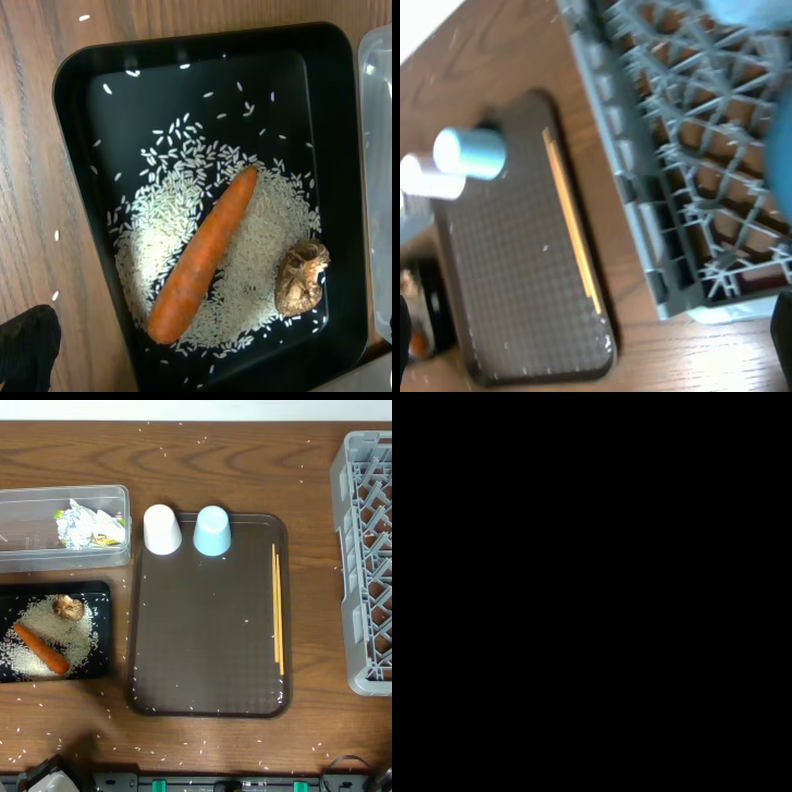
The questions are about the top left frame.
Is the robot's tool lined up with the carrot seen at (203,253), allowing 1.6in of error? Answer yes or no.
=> No.
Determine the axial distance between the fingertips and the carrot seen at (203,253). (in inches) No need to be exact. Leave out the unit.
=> 5
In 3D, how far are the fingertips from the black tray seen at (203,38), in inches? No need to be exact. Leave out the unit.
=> 6
